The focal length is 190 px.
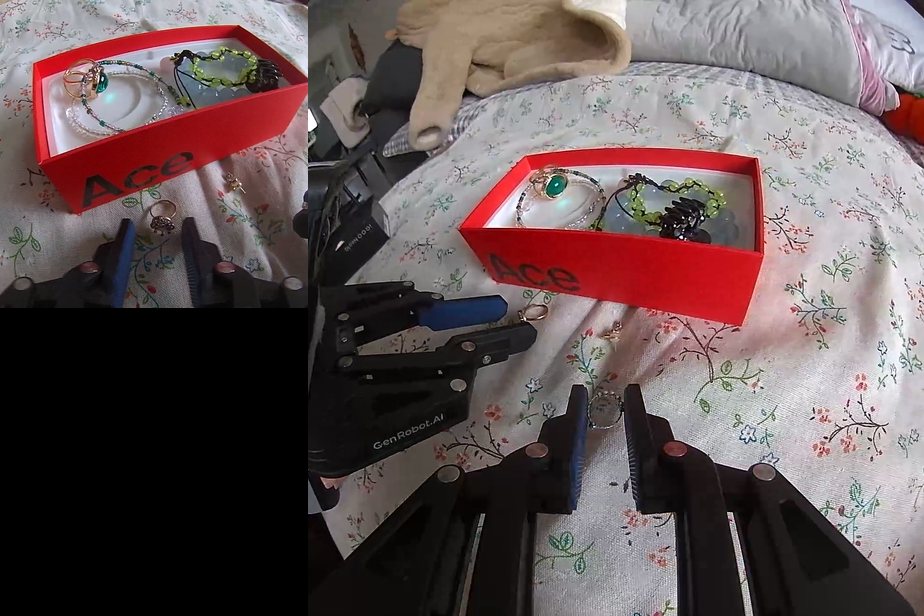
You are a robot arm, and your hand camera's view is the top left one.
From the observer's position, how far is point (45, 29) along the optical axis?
0.995 feet

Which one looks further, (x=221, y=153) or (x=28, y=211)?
(x=221, y=153)

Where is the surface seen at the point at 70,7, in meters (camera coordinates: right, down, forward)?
(-0.146, -0.256, 0.309)

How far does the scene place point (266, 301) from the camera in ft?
0.192

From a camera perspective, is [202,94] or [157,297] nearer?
[157,297]

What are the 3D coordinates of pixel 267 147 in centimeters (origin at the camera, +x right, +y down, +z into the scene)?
(9.0, -0.6, 16.0)

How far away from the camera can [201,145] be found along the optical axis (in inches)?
5.02

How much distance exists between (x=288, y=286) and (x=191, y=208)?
80mm

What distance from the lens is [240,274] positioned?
0.070 m

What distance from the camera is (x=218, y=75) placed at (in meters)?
0.146

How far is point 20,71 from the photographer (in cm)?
21.3

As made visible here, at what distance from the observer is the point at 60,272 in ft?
0.345

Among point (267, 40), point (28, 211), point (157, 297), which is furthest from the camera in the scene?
point (267, 40)

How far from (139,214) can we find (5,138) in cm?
12.8

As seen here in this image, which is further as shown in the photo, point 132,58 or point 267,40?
point 267,40

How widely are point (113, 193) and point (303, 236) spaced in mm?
114

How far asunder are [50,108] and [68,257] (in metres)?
0.090

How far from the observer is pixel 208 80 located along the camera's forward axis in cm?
14.0

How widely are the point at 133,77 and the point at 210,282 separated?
0.445 feet

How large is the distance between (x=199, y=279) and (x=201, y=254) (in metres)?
0.015

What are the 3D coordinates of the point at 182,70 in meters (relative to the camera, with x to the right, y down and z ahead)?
(0.019, -0.057, 0.144)

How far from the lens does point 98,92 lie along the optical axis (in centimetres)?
13.7

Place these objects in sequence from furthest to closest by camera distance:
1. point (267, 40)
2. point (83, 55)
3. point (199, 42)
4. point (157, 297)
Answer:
point (267, 40), point (199, 42), point (83, 55), point (157, 297)
